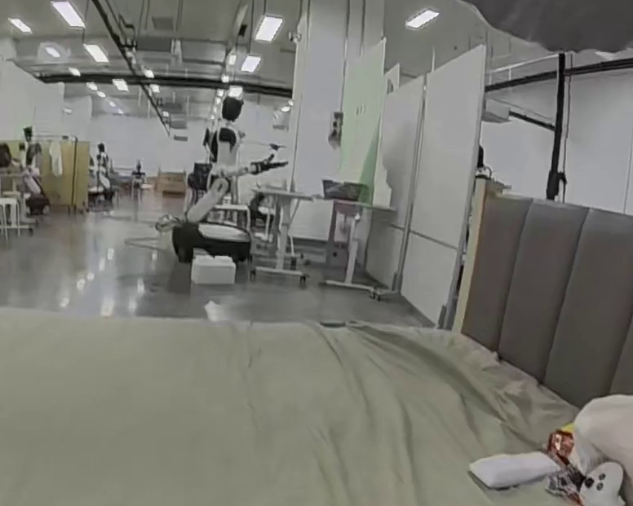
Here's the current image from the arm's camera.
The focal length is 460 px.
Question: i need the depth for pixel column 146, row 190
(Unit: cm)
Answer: 673.8 centimetres

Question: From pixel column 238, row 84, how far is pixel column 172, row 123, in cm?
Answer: 121.8 centimetres

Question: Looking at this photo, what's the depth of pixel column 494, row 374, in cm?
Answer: 84.4 centimetres

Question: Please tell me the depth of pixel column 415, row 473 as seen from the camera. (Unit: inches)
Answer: 19.5 inches

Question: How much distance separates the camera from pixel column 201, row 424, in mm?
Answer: 534 millimetres

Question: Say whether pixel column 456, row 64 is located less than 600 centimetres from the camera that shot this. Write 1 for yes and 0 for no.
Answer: 1

